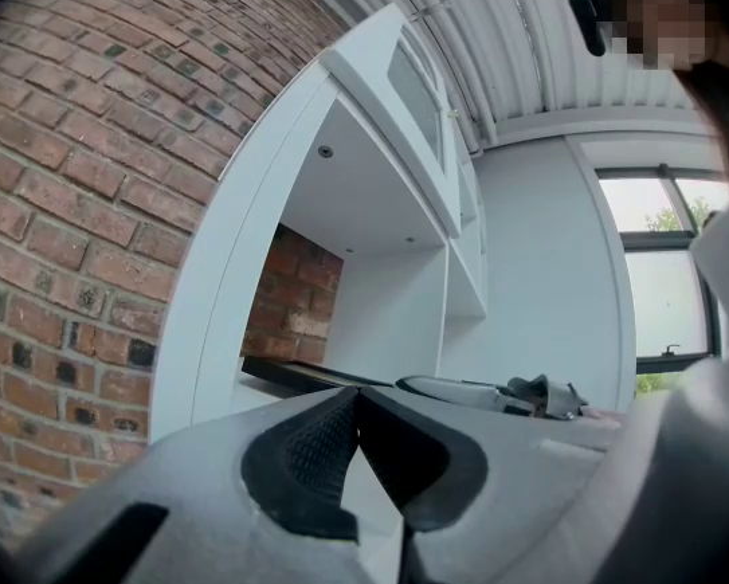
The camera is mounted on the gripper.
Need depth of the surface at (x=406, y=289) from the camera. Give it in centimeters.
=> 33.5 cm from the camera.
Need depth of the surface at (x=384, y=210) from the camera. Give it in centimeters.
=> 25.8 cm from the camera.
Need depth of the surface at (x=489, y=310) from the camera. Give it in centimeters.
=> 89.6 cm from the camera.
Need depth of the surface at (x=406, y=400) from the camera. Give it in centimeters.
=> 9.0 cm from the camera.
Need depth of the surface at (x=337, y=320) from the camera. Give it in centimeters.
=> 40.8 cm from the camera.
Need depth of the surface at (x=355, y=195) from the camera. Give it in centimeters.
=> 23.7 cm from the camera.
